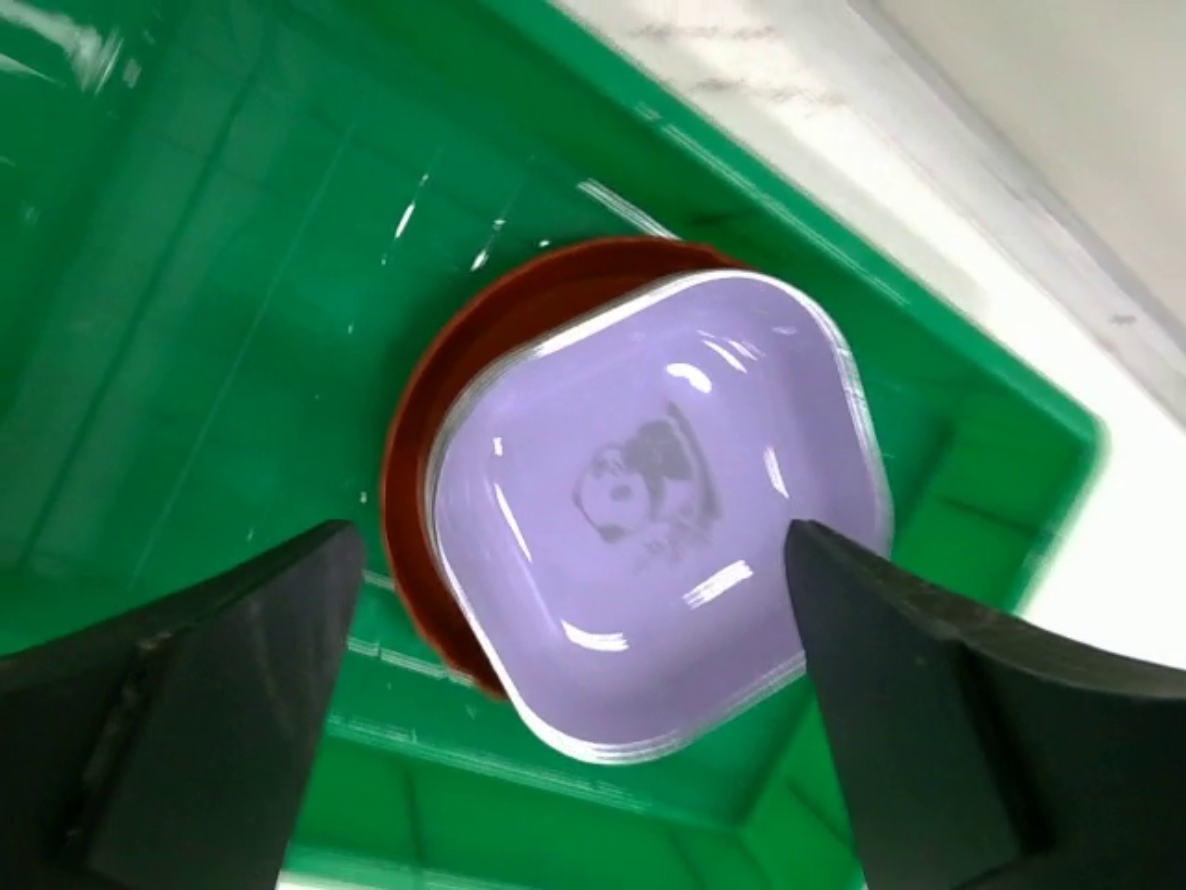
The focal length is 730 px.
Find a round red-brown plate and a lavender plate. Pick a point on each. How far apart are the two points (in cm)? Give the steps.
Round red-brown plate: pixel (566, 282), depth ≈ 24.1 cm
Lavender plate: pixel (623, 471), depth ≈ 25.4 cm
Difference across the image ≈ 6.6 cm
Depth difference = 25.4 − 24.1 = 1.3 cm
Distance = √(difference across the image² + depth difference²) = √(6.6² + 1.3²) = 6.7 cm
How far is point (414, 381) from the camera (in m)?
0.224
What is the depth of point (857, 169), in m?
0.288
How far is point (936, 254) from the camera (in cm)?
31.1
